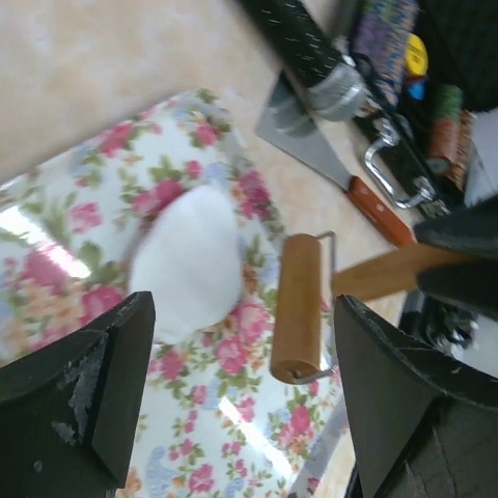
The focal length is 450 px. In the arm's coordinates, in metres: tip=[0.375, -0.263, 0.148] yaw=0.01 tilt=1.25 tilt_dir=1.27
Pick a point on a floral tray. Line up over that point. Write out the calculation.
Floral tray: at (33, 246)
Spot straight below the gripper: (79, 330)
Error right in the picture ~ -0.031 m
Error up in the picture ~ 0.040 m
Picture right, in the arm's axes = (cos(yaw), sin(yaw)) = (cos(0.01), sin(0.01)) = (1.000, 0.010)
Picture up, in the arm's axes = (-sin(yaw), cos(yaw)) = (-0.010, 1.000)
Move = error right * picture right + error up * picture up = -0.031 * (1.000, 0.010) + 0.040 * (-0.010, 1.000) = (-0.031, 0.040) m
Goal = tip + move = (0.375, -0.263) + (-0.031, 0.040) = (0.344, -0.223) m
Length of the move = sqrt((-0.031)**2 + 0.040**2) = 0.051 m
Already lined up (within 0.02 m)? 0.051 >= 0.02, so no
